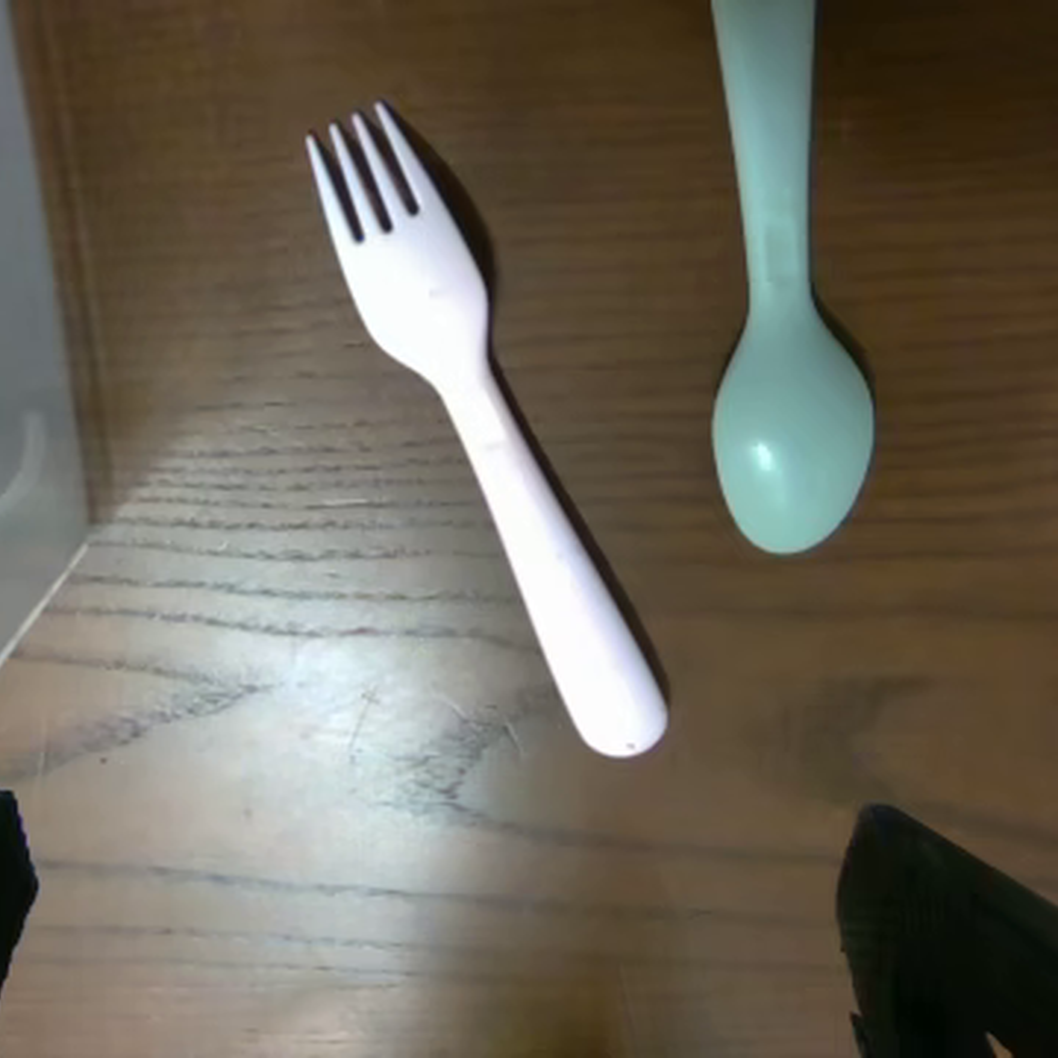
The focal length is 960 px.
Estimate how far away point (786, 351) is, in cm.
19.7
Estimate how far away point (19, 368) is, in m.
0.21
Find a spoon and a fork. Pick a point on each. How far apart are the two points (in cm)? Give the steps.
Spoon: at (792, 424), depth ≈ 19.9 cm
Fork: at (412, 277), depth ≈ 19.1 cm
Difference across the image ≈ 8.4 cm
Depth difference = 19.9 - 19.1 = 0.8 cm
Distance = √(difference across the image² + depth difference²) = √(8.4² + 0.8²) = 8.4 cm
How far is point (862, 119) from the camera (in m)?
0.19
